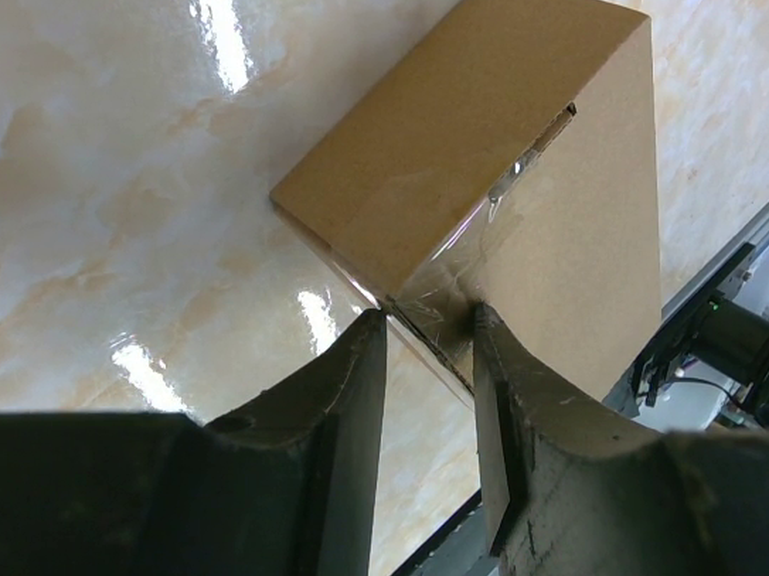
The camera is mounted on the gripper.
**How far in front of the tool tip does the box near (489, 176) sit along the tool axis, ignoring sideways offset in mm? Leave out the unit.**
9

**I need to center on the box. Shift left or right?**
right

